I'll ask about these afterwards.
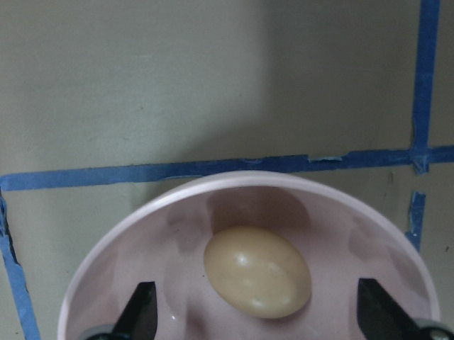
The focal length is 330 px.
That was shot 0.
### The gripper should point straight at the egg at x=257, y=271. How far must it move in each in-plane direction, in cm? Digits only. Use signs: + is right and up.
(0.1, 0.9)

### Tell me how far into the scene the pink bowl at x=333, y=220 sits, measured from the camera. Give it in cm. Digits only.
17.0

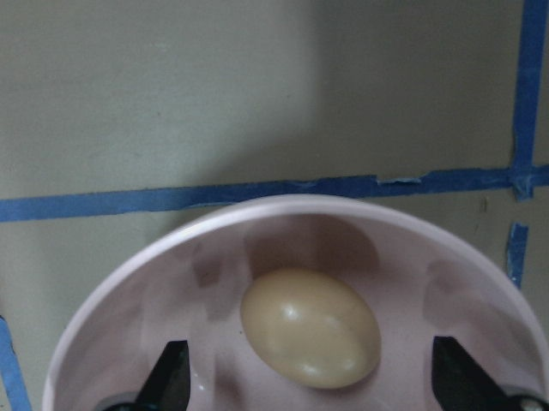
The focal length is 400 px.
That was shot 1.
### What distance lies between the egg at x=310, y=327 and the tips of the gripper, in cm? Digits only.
2.0

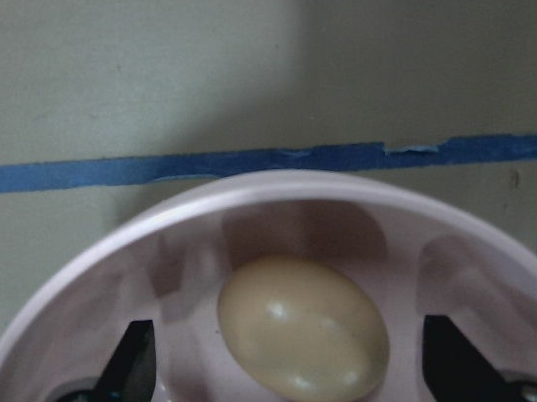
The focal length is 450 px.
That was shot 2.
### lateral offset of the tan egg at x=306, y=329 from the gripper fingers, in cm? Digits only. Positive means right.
0.4

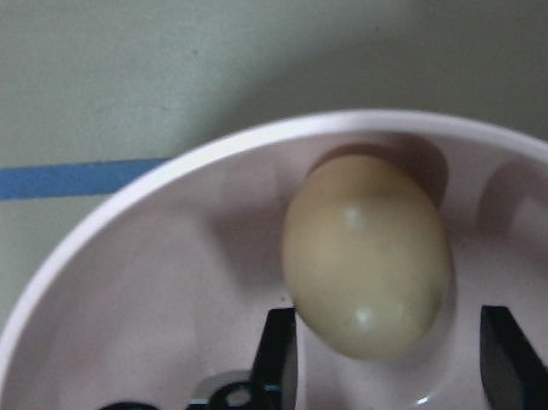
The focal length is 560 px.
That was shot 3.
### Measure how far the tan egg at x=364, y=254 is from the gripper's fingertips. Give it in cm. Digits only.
3.6

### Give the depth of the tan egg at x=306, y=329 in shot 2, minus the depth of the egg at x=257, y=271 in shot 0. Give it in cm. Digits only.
-2.3

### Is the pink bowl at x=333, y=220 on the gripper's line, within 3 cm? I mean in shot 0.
nope

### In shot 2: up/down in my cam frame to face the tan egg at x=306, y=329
up

